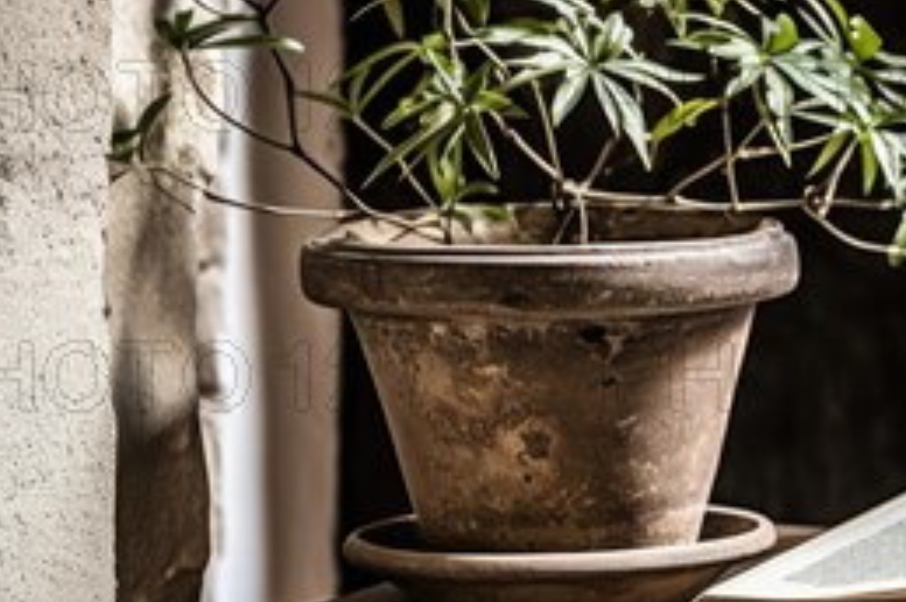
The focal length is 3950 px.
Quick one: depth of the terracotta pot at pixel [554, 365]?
The terracotta pot at pixel [554, 365] sits about 48.0 in away.
